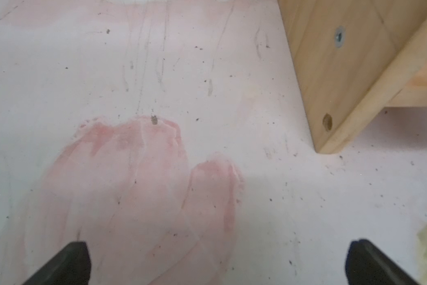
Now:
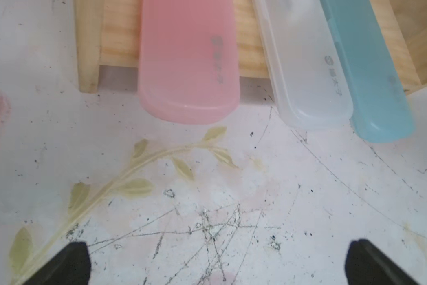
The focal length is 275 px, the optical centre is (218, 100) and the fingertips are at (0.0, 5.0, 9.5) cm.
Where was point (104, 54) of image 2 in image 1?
[410, 87]
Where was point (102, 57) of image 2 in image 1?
[401, 93]
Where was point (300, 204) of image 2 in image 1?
out of view
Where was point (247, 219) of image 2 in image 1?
out of view
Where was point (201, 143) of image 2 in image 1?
out of view
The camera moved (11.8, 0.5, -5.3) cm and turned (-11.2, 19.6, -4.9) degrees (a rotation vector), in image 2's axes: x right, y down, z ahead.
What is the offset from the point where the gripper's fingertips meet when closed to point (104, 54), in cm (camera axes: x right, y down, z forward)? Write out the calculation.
Same point in image 1: (410, 87)
Lens distortion: small
Corrected for the turn = (410, 87) rotated by (11.2, -19.6, 4.9) degrees = (298, 49)
Disparity in x = 298 - 104 = 194 px
Pixels from centre = 298 - 218 = 80 px
Depth = (focal length * move right - pixels from centre * move ahead) / disparity = (275 * 11.8 - 80 * (-5.3)) / 194 = (3245 - (-424)) / 194 = 3669 / 194 = 18.9 cm
Right of the camera: about -7.8 cm
Down from the camera: about -3.0 cm
From the fingertips = (right, down, depth) - fingertips = (-7.8, -3.0, 18.9) - (0.0, 5.0, 9.5) = (-7.8, -8.0, 9.4) cm
Would closing now pinch that exact spot? no
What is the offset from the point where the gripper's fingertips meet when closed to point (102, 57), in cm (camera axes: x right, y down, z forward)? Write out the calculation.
Same point in image 1: (401, 93)
Lens distortion: small
Corrected for the turn = (401, 93) rotated by (11.2, -19.6, 4.9) degrees = (291, 53)
Disparity in x = 291 - 102 = 189 px
Pixels from centre = 291 - 218 = 73 px
Depth = (focal length * move right - pixels from centre * move ahead) / disparity = (275 * 11.8 - 73 * (-5.3)) / 189 = (3245 - (-386.9)) / 189 = 3631.9 / 189 = 19.2 cm
Right of the camera: about -8.1 cm
Down from the camera: about -2.8 cm
From the fingertips = (right, down, depth) - fingertips = (-8.1, -2.8, 19.2) - (0.0, 5.0, 9.5) = (-8.1, -7.8, 9.7) cm
Would closing now pinch that exact spot? no
